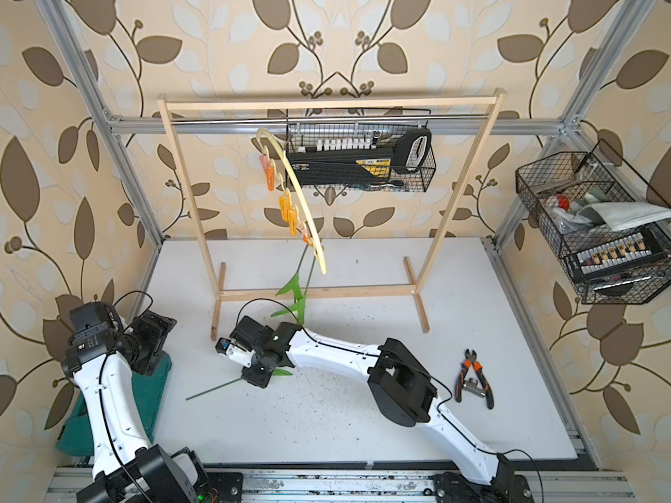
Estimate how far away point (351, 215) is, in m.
1.187
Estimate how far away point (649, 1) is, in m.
0.716
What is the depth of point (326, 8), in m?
0.756
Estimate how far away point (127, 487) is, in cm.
42.5
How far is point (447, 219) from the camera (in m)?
0.838
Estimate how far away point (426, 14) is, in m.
0.759
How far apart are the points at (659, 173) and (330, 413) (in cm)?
85.3
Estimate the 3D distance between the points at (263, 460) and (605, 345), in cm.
84.1
